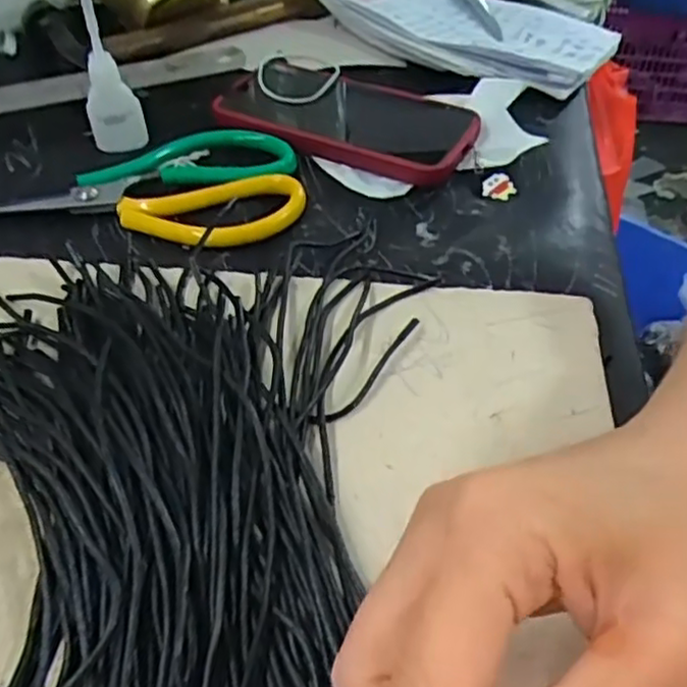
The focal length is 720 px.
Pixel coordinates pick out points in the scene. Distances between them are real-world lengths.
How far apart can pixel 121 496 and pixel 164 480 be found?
0.015 metres

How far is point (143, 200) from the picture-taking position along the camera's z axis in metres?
0.421

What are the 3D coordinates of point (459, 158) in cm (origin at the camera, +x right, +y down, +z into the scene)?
(7.3, -11.6, 45.1)

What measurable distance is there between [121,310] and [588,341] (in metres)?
0.206

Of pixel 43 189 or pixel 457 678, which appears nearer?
pixel 457 678

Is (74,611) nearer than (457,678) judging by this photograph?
No

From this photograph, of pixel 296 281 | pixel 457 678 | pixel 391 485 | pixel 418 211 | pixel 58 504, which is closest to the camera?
pixel 457 678

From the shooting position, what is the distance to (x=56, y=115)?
48.3 centimetres

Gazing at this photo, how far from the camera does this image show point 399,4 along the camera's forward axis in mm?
575

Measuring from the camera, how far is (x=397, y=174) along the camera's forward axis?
17.46 inches

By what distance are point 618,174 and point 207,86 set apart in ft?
1.472

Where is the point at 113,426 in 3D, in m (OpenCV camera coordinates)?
(-0.083, 0.030, 0.263)

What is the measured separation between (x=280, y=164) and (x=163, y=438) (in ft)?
0.763

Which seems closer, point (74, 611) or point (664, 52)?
point (74, 611)

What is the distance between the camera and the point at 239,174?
0.436m

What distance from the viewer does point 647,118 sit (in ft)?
7.096

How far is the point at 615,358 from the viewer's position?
13.56 inches

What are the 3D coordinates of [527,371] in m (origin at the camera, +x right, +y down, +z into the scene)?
(0.080, 0.012, 0.307)

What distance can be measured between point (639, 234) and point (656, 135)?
100.3 cm

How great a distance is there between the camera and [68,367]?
11.38 inches

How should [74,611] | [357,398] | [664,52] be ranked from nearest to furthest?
[74,611] → [357,398] → [664,52]

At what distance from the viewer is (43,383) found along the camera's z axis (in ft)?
0.938
